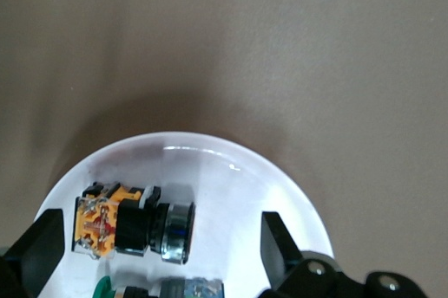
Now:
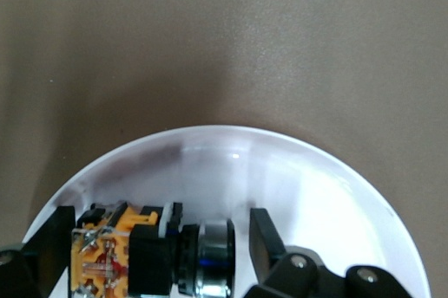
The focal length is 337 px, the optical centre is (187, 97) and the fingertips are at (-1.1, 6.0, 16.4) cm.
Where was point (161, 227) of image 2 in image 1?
[141, 201]
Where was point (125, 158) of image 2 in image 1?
[121, 150]
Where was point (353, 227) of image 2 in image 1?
[286, 215]
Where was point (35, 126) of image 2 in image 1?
[59, 121]
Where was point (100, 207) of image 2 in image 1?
[100, 184]
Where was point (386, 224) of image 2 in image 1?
[308, 215]
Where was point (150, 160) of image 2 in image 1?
[140, 153]
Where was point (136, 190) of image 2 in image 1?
[128, 174]
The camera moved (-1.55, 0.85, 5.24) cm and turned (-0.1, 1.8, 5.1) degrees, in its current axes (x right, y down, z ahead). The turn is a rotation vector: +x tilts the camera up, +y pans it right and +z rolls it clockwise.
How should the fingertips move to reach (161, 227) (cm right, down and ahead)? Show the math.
Same point in image 1: (141, 201)
Lens distortion: small
Corrected for the turn = (141, 201) rotated by (0.1, -1.8, -5.1) degrees = (140, 205)
Parallax in y = 205 − 227 = -22 px
Pixels from centre = 205 − 97 = 108 px
Depth = (focal length × move down − pixels from centre × move ahead) / parallax = (337 × 0.85 − 108 × 5.24) / (-22) = (286.45 − 565.92) / (-22) = -279.47 / (-22) = 12.7 cm
Right of the camera = (x − centre x) × depth / focal length = (161 − 187) × 12.7 / 337 = -1.0 cm
Down from the camera = (y − centre y) × depth / focal length = (227 − 97) × 12.7 / 337 = 4.9 cm
Offset = (right, down, depth) − fingertips = (-1.0, 4.9, 12.7) − (-1.1, 6.0, 16.4) = (0.1, -1.1, -3.7) cm
Is that point where the fingertips would close? maybe
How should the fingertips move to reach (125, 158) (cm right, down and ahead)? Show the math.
Same point in image 1: (121, 150)
Lens distortion: small
Corrected for the turn = (121, 150) rotated by (0.1, -1.8, -5.1) degrees = (115, 156)
Parallax in x = 115 − 125 = -10 px
Pixels from centre = 115 − 187 = -72 px
Depth = (focal length × move right − pixels from centre × move ahead) / parallax = (337 × (-1.55) − (-72) × 5.24) / (-10) = (-522.35 − (-377.28)) / (-10) = -145.07 / (-10) = 14.5 cm
Right of the camera = (x − centre x) × depth / focal length = (125 − 187) × 14.5 / 337 = -2.7 cm
Down from the camera = (y − centre y) × depth / focal length = (158 − 97) × 14.5 / 337 = 2.6 cm
Offset = (right, down, depth) − fingertips = (-2.7, 2.6, 14.5) − (-1.1, 6.0, 16.4) = (-1.6, -3.4, -1.9) cm
Is that point where the fingertips would close? no
